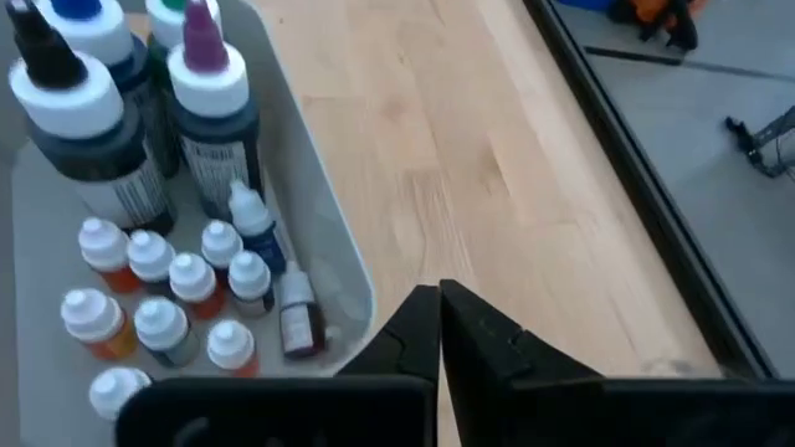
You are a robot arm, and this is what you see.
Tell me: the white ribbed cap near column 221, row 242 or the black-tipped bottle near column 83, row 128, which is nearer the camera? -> The black-tipped bottle.
